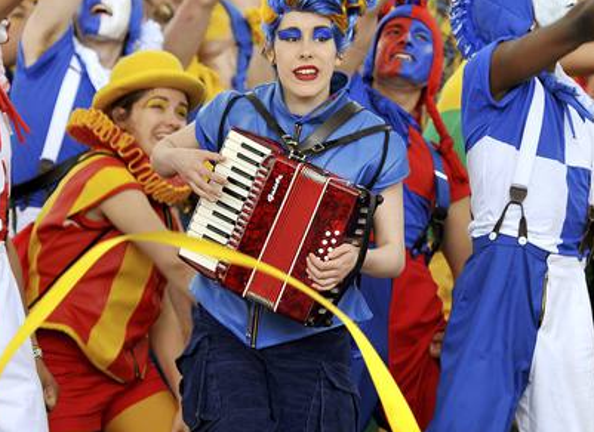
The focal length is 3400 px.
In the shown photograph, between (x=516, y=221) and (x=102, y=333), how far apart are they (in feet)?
4.94

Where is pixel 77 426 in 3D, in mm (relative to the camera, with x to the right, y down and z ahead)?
(-752, 724, 11679)

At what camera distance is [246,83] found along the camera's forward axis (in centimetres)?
1577

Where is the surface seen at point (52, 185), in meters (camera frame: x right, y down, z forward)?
(-0.94, -0.12, 13.11)

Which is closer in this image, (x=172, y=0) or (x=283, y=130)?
(x=283, y=130)

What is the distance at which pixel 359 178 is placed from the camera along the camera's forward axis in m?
10.3

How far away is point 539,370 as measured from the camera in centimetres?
1116

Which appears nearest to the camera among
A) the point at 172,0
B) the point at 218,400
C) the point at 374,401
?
the point at 218,400

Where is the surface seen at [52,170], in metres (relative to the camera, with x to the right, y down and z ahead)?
(-0.93, -0.17, 12.97)

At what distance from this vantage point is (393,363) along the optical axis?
12370 mm

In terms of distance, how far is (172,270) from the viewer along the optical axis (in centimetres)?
1156

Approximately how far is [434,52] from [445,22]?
9.20 ft

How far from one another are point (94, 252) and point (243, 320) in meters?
0.80

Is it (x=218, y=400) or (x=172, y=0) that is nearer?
(x=218, y=400)

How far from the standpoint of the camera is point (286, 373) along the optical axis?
33.0ft

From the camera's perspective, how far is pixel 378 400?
12.2 meters

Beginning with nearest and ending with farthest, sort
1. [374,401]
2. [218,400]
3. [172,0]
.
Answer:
[218,400]
[374,401]
[172,0]

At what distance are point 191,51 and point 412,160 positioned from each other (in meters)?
2.11

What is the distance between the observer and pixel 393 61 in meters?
13.1

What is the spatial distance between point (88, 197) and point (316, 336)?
1746 mm

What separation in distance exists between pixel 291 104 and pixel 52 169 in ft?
8.69

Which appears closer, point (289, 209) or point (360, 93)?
point (289, 209)

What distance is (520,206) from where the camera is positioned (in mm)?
11314
